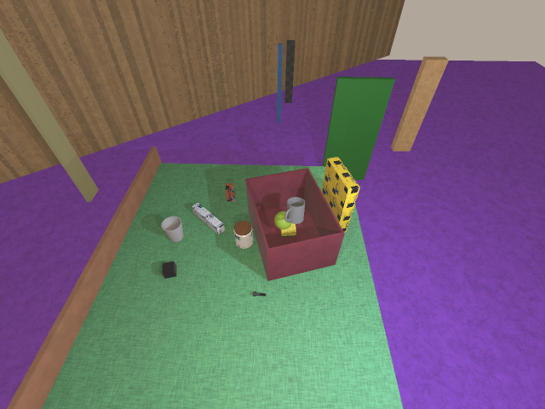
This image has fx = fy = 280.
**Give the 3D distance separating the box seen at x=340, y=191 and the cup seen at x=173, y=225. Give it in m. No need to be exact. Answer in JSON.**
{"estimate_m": 0.8}

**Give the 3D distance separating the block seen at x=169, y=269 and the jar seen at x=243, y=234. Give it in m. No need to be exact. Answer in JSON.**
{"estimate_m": 0.3}

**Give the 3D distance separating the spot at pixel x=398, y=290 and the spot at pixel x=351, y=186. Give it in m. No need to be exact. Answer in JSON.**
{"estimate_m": 1.2}

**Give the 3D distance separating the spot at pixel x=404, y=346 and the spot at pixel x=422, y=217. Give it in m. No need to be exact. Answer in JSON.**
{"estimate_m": 1.1}

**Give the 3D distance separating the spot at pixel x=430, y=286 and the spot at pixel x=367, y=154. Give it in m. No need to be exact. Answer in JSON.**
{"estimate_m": 1.2}

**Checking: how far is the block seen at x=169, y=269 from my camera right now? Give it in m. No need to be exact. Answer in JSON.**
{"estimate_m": 1.2}

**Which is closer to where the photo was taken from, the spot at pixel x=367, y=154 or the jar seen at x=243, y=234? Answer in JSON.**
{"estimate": "jar seen at x=243, y=234"}

